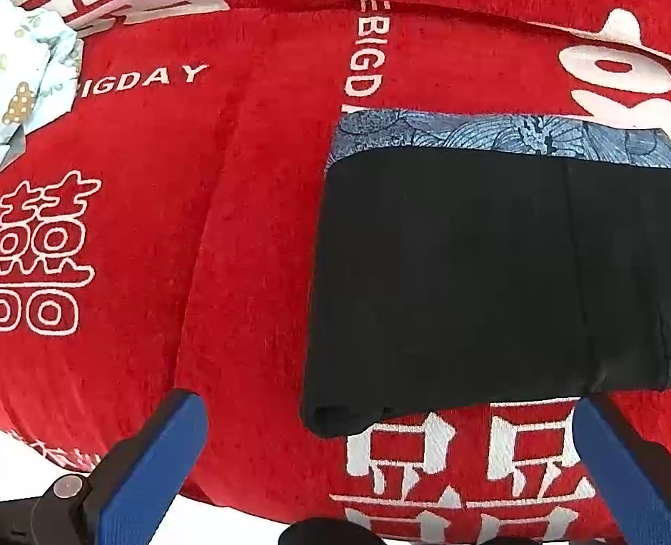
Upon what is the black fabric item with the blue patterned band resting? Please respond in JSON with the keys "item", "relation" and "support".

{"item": "black fabric item with a blue patterned band", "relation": "on", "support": "red fabric with white lettering and characters"}

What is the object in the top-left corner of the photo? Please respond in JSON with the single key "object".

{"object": "light-coloured cloth with a printed pattern"}

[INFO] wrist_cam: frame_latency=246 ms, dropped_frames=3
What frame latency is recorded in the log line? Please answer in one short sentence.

The recorded frame latency is 246 ms.

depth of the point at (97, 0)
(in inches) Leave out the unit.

18.3

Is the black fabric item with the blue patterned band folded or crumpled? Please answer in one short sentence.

The black fabric item is folded.

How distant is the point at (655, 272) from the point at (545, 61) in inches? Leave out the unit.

10.2

